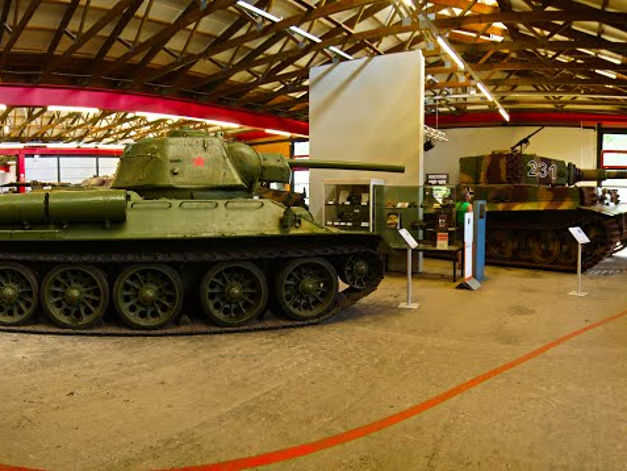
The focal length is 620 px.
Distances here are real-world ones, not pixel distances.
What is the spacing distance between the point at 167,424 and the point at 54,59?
1173 centimetres

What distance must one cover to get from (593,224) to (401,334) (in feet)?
23.7

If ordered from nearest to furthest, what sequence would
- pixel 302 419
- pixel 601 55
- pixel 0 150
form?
pixel 302 419, pixel 601 55, pixel 0 150

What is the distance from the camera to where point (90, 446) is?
3833 millimetres

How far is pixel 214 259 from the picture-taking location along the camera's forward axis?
6799mm

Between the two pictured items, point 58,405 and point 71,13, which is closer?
point 58,405

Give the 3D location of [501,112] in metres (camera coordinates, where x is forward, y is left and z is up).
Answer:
(17.02, -5.32, 3.47)

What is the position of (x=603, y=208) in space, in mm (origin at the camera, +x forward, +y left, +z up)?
(11929, -5884, 547)

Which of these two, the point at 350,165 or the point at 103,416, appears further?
the point at 350,165

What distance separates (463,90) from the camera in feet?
55.8

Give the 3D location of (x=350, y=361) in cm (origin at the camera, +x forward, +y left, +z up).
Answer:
(544, -34, -109)

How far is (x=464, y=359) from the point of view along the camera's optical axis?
5.34 metres

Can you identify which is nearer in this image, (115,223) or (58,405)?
(58,405)

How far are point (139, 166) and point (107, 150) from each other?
2238cm

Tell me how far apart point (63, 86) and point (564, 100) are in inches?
531

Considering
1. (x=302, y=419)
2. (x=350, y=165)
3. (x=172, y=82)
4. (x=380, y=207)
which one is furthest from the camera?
(x=172, y=82)

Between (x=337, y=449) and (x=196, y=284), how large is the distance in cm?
398

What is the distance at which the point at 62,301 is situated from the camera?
23.5 ft

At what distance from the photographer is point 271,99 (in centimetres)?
1849

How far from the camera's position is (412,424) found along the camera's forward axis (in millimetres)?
3889

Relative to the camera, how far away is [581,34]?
11.3 metres

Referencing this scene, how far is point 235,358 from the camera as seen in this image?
5687mm

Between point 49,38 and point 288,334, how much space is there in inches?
398
